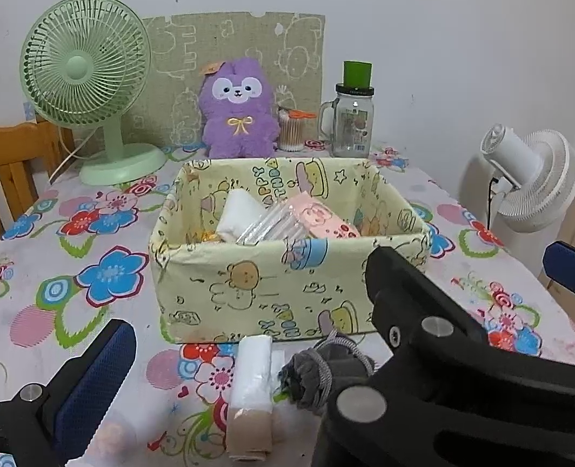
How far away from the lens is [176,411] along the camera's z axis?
0.654ft

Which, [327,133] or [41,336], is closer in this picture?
[41,336]

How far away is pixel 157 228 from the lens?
0.702 feet

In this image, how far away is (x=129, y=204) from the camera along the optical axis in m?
0.447

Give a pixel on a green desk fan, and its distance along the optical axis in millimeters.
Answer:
(90, 88), 385 millimeters

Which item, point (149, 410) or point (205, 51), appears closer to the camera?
point (149, 410)

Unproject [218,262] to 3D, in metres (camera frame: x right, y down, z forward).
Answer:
(-0.041, 0.018, 0.198)

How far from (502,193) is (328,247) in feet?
2.374

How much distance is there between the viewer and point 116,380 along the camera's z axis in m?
0.087

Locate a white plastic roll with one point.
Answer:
(252, 391)

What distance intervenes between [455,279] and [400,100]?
0.528 m

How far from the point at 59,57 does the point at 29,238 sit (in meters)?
0.261

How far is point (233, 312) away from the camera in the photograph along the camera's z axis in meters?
0.226

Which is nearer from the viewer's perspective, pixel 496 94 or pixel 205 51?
pixel 205 51

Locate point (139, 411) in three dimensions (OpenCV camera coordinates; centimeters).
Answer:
(-10.3, 12.7, 19.5)

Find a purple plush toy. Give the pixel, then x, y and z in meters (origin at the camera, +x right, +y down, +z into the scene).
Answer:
(237, 109), at (-0.086, -0.215, 0.548)

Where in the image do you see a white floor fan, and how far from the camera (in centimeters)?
[533,180], 64.0 centimeters

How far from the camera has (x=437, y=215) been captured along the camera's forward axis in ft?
1.462

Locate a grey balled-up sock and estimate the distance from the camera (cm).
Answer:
(322,374), 19.4 cm

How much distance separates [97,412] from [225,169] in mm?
275

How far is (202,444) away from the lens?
180 millimetres

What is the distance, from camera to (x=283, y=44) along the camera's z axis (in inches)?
23.70

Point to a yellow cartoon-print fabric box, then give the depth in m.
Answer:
[268, 282], 0.213 m
